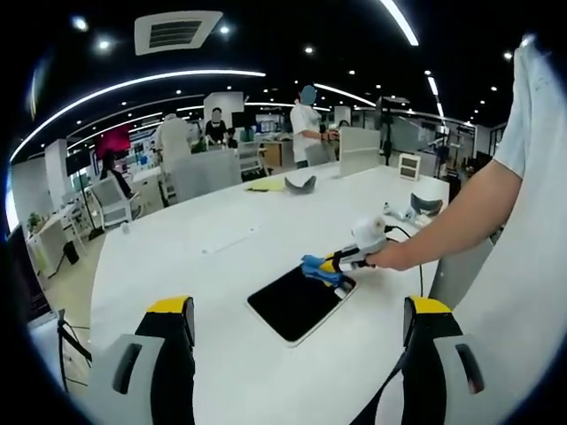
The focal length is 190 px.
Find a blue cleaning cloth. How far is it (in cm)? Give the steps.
Pixel: (312, 263)
Edges: (302, 263), (343, 278)
Size in the image = √((343 - 302)² + (278 - 263)²) = 44 px
Physical size ≈ 11.3 cm
Depth = focal length · physical size / size in the image = 190 · 11.3 / 44 = 48.8 cm
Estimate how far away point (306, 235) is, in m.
0.651
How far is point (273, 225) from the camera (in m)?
0.717
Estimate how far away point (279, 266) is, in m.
0.509
